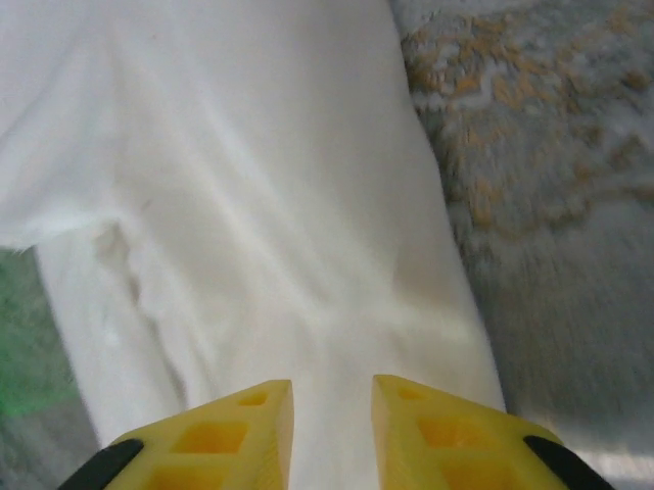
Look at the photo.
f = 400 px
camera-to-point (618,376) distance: 77 mm
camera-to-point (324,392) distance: 124 mm
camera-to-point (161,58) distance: 127 mm
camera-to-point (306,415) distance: 132 mm
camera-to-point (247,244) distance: 128 mm
